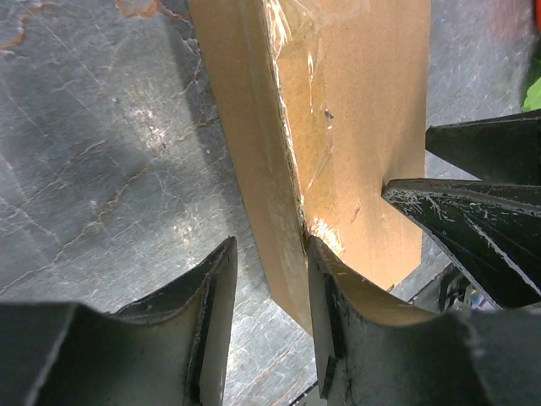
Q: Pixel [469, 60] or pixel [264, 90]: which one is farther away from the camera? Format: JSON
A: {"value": "pixel [469, 60]"}
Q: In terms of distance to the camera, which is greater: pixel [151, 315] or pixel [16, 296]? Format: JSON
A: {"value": "pixel [16, 296]"}
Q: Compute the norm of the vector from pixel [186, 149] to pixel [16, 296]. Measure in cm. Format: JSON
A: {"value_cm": 9.0}
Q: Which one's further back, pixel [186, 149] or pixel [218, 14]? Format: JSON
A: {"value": "pixel [186, 149]"}
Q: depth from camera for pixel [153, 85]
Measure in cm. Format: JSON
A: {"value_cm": 13.6}
